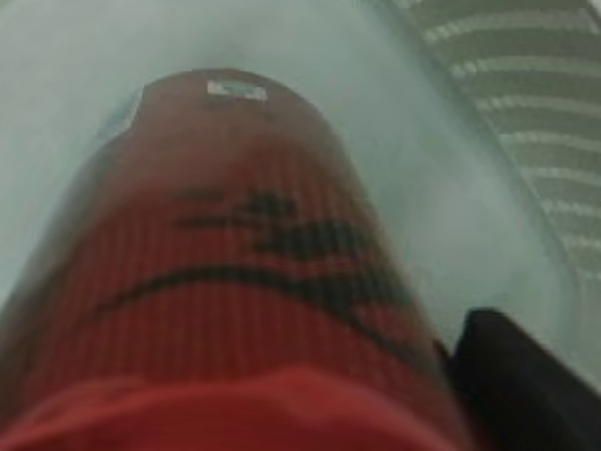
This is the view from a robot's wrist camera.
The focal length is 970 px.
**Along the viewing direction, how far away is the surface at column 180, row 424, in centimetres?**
It's roughly 7.1cm from the lens.

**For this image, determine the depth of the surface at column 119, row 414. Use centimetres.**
It's roughly 7.2cm from the lens.

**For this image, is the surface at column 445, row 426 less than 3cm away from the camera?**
no

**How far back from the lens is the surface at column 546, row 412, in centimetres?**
The depth is 9.6cm.

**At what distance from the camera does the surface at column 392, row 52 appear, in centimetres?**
Close to 24.4cm.

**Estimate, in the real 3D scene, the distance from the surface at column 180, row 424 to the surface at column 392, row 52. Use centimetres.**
Somewhere around 18.6cm.

